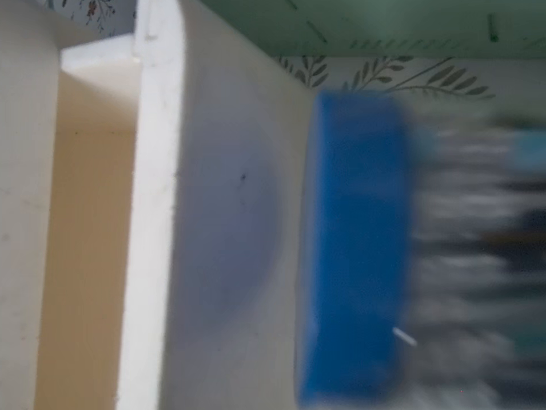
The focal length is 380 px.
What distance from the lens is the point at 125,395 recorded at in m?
0.086

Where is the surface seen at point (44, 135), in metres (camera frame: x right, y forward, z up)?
(-0.063, 0.105, 0.017)

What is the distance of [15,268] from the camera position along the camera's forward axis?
99 millimetres

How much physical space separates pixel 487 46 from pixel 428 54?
0.028 meters

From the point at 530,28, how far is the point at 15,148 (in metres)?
0.186

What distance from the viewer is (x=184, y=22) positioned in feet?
0.293

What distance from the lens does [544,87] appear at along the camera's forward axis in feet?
0.588

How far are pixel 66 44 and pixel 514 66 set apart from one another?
0.610ft

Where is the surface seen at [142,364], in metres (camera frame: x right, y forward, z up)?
(-0.030, 0.086, -0.035)

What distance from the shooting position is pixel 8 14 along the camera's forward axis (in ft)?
0.325

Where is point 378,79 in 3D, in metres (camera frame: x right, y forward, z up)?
(0.057, 0.219, 0.063)

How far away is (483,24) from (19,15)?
166 mm

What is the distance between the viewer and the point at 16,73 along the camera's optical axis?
0.099 metres

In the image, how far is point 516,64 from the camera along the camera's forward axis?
0.186m

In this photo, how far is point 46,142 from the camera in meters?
0.105

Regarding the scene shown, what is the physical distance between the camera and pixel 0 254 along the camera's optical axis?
0.096m

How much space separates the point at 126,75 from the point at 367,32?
13.1cm
